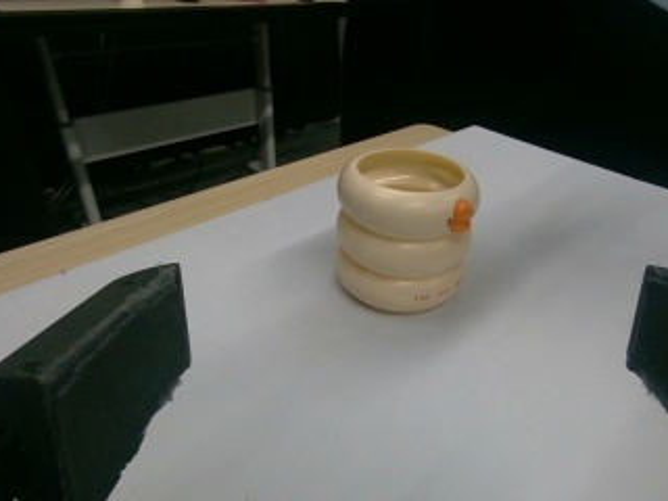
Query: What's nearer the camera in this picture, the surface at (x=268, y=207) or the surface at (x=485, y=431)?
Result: the surface at (x=485, y=431)
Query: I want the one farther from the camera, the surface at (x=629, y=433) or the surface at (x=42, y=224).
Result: the surface at (x=42, y=224)
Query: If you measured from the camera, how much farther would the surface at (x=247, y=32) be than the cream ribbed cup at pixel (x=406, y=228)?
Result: 58.0 inches
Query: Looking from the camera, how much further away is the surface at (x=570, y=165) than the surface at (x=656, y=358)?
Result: 20.2 inches
